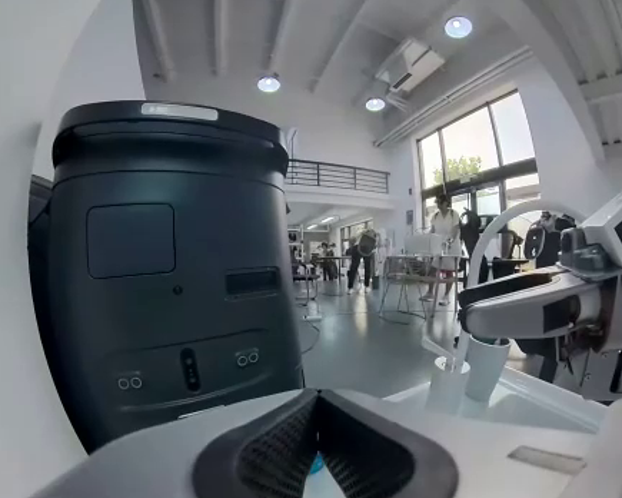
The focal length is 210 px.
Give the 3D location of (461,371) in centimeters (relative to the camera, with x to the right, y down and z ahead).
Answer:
(22.0, 16.9, 24.2)

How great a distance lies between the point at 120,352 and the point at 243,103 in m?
6.155

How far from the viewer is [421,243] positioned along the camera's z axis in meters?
2.695

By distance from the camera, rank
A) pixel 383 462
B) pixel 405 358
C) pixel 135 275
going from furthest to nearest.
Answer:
pixel 405 358 → pixel 135 275 → pixel 383 462

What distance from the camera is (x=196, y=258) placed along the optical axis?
367 millimetres

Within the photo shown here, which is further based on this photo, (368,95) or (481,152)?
(368,95)

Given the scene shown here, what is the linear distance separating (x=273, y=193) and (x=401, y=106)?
259.13 inches

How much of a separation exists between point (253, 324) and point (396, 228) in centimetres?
646.2

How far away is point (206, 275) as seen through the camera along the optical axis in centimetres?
37.5

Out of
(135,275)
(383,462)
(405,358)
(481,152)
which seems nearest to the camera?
(383,462)

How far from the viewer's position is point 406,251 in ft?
9.497

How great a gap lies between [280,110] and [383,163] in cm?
337.1

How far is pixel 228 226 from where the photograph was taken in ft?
1.338

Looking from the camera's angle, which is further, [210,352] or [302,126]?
[302,126]

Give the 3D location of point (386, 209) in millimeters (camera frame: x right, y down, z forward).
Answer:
(2344, -1265, 6597)

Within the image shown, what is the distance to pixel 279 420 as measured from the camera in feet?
0.215

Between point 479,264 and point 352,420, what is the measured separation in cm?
29.6

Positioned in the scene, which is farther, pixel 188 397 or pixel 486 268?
pixel 486 268

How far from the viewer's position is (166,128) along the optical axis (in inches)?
12.34

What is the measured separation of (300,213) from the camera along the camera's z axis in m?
5.984

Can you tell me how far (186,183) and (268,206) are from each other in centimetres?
17.2

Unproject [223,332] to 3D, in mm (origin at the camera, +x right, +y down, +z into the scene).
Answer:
(-171, 159, 381)

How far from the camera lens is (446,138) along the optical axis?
4.999m
